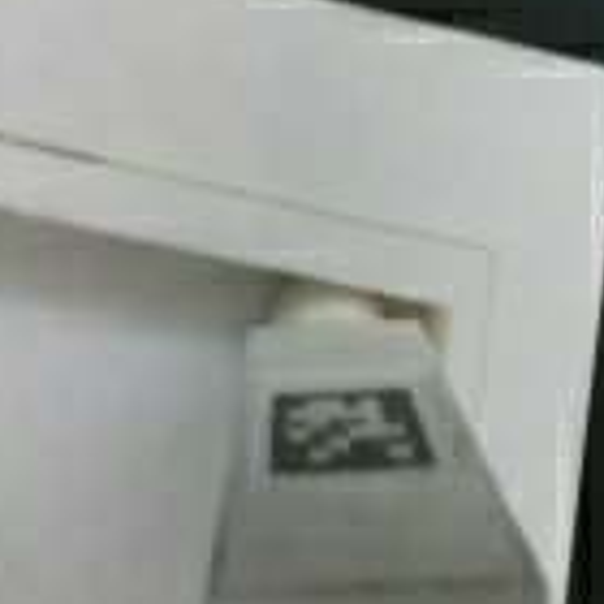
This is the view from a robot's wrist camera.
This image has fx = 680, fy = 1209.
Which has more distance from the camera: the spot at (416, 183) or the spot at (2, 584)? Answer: spot at (2, 584)
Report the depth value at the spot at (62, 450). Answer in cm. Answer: 15.5
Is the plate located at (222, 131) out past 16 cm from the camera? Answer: nope
